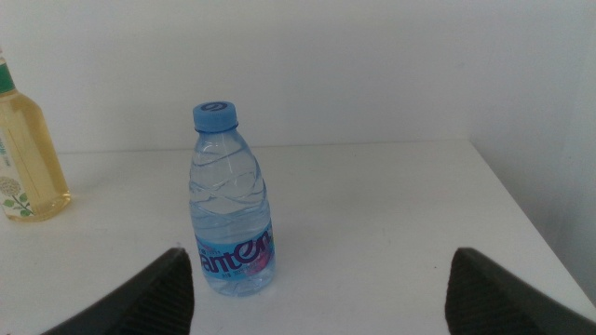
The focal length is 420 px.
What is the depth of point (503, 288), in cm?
9.1
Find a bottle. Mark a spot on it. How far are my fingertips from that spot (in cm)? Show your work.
Where the fingertips would meet: at (317, 283), depth ≈ 11.9 cm
Bottle: at (230, 217), depth ≈ 32.8 cm
Ahead = object depth − fingertip depth = 32.8 − 11.9 = 20.9 cm
Right of the fingertips ≈ -5.5 cm
Down from the fingertips ≈ 0.5 cm
Distance = √(ahead² + right² + down²) = √(20.9² + (-5.5)² + 0.5²) = 21.6 cm
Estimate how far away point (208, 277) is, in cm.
36.3
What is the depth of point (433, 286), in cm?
36.6
